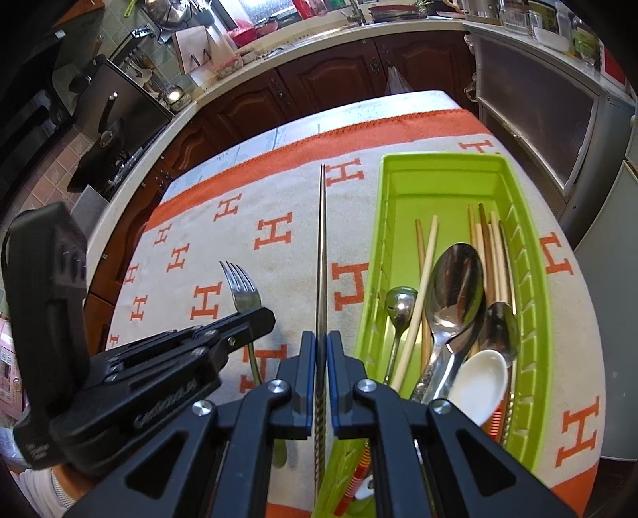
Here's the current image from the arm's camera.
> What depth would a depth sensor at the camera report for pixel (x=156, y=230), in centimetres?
41.6
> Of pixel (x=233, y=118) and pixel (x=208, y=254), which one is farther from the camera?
pixel (x=233, y=118)
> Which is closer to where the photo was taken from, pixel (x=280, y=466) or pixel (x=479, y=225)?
pixel (x=280, y=466)
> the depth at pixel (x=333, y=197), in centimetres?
25.8
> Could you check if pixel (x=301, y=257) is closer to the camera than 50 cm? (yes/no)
Yes
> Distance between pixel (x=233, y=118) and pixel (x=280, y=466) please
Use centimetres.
107.9
